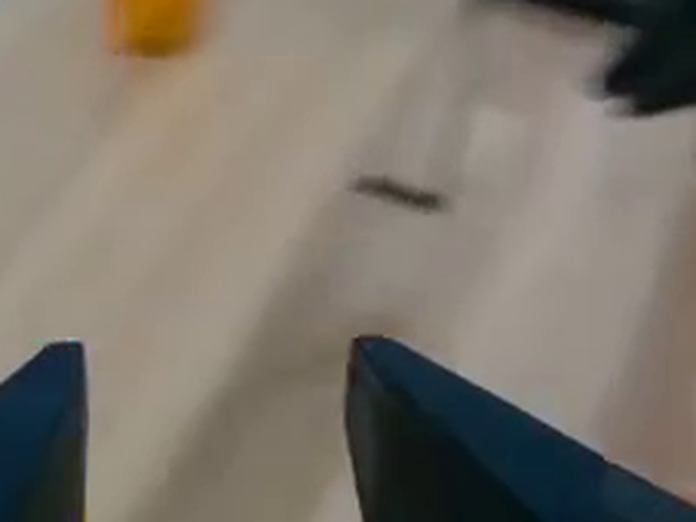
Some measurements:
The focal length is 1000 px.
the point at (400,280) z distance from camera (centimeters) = 54.2
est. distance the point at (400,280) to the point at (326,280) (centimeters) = 3.8
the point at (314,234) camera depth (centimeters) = 36.4
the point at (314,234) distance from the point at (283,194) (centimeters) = 2.2
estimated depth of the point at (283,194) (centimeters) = 37.4
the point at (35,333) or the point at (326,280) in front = point at (35,333)
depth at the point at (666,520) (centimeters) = 7.3
